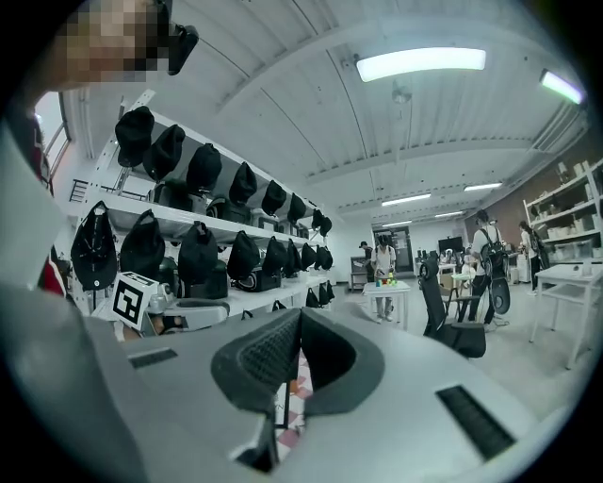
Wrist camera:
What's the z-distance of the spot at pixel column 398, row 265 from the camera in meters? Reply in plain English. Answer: The spot at pixel column 398, row 265 sits about 4.85 meters away.
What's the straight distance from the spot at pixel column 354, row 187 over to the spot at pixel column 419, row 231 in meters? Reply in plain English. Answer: Roughly 3.68 meters in a straight line.
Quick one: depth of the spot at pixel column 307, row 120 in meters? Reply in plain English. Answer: Approximately 1.44 meters.
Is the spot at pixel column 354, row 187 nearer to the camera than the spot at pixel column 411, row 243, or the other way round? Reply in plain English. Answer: The spot at pixel column 354, row 187 is nearer.
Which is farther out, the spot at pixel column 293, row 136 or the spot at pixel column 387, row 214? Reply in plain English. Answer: The spot at pixel column 387, row 214 is farther.
